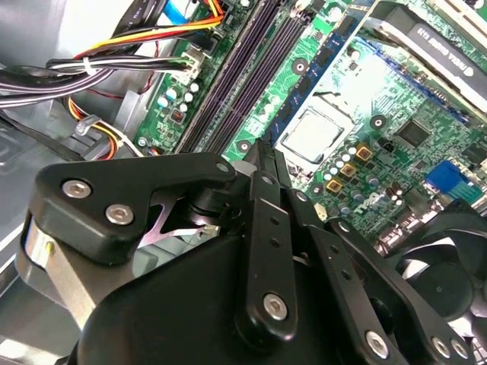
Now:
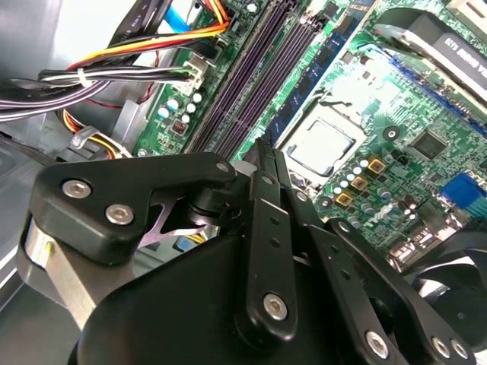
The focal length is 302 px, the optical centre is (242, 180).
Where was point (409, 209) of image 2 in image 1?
[395, 195]
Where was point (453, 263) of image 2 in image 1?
[435, 244]
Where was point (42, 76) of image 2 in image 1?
[50, 64]
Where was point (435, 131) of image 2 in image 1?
[419, 120]
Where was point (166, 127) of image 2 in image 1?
[165, 116]
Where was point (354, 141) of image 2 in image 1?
[342, 129]
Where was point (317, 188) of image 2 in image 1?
[309, 175]
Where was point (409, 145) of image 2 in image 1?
[395, 134]
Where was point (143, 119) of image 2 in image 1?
[143, 108]
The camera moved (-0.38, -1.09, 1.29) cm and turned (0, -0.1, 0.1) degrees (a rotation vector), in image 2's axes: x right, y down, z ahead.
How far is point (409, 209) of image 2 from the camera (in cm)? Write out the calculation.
Same point in image 1: (395, 195)
Lens distortion: small
With the camera's turn undone = (395, 195) rotated by (0, 0.1, -0.1) degrees = (396, 195)
Shift in y = 195 - 209 = -14 px
Pixels from centre = 195 - 180 = 15 px
Depth = (focal length × move down - pixels from centre × move ahead) / shift = (302 × (-1.09) - 15 × 1.29) / (-14) = (-329.18 - 19.35) / (-14) = -348.53 / (-14) = 24.9 cm
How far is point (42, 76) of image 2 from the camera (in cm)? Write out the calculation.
Same point in image 1: (50, 64)
Lens distortion: small
With the camera's turn undone = (50, 64) rotated by (0, 0.1, -0.1) degrees = (51, 64)
Shift in y = 64 - 76 = -12 px
Pixels from centre = 64 - 180 = -116 px
Depth = (focal length × move down - pixels from centre × move ahead) / shift = (302 × (-1.09) - (-116) × 1.29) / (-12) = (-329.18 - (-149.64)) / (-12) = -179.54 / (-12) = 15.0 cm
